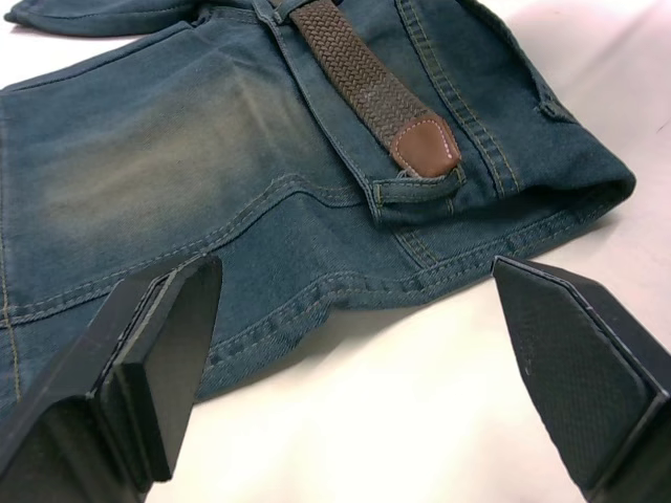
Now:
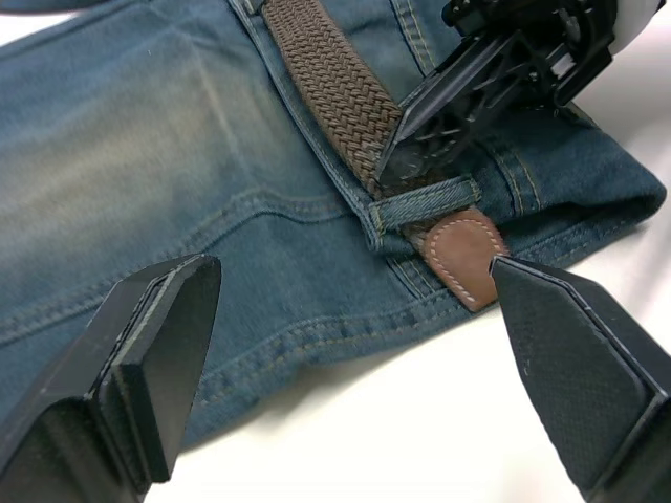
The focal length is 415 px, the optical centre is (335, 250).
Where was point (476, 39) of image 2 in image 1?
moved
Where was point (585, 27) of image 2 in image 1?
moved
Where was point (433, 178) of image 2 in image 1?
moved
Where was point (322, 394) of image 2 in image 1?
[352, 336]
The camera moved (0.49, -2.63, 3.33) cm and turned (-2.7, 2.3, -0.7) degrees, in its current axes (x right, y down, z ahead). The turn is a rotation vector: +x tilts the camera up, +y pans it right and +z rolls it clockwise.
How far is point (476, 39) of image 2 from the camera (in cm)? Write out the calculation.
In image 1: it moved, so can't triangulate
Depth by eye ≈ 16.0 cm
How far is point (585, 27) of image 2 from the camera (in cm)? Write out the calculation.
In image 1: it moved, so can't triangulate
Depth by eye ≈ 14.8 cm
